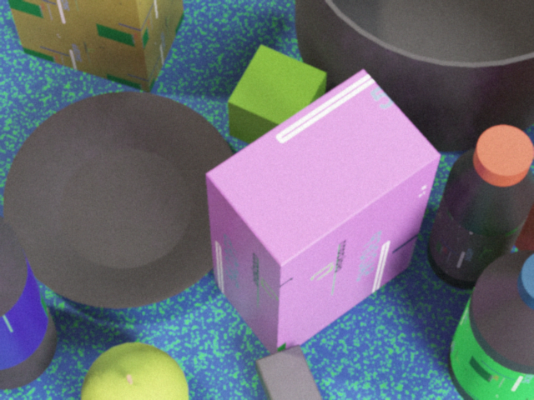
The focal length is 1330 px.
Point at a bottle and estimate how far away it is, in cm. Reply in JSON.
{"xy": [482, 207], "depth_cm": 72.7}
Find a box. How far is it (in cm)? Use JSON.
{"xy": [319, 212], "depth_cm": 67.4}
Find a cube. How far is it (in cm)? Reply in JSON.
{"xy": [271, 93], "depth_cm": 83.0}
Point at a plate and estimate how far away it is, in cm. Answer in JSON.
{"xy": [116, 198], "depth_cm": 84.6}
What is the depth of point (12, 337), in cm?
72.6
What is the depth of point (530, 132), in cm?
87.2
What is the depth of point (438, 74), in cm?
77.1
